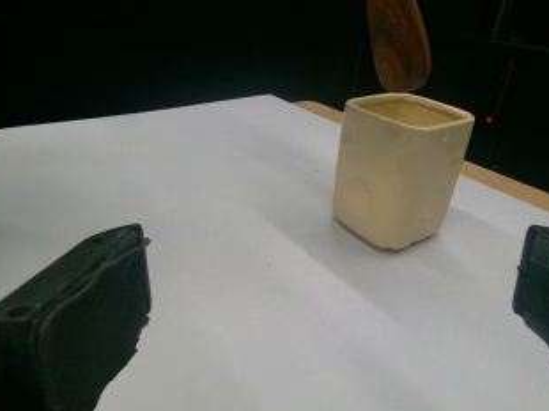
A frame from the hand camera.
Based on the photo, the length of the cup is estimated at 14 centimeters.
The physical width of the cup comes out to 10 centimeters.
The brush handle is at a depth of 22 centimeters.
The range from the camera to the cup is 28 centimeters.
